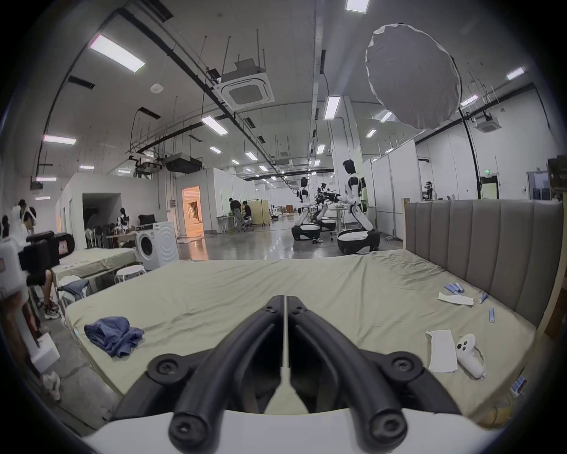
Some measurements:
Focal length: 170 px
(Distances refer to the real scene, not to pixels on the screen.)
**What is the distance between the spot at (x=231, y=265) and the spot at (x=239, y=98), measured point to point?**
3.48m

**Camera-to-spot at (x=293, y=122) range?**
6.94m

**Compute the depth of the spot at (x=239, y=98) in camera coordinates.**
2.82m

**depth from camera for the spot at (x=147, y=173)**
6.15m

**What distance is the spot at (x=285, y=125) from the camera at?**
7.24m

